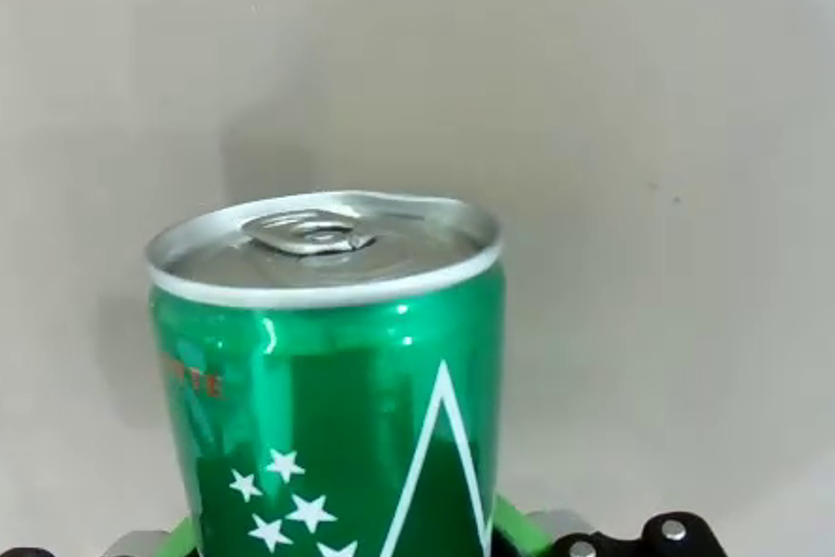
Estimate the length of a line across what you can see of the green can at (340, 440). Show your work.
Actual size ≈ 4.9 cm
Edge pixels: (177, 447), (496, 435)
Size in pixels = √((496 − 177)² + (447 − 435)²) = 319 px
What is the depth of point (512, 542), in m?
0.117
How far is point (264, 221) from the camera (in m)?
0.118
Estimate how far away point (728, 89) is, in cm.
12.1
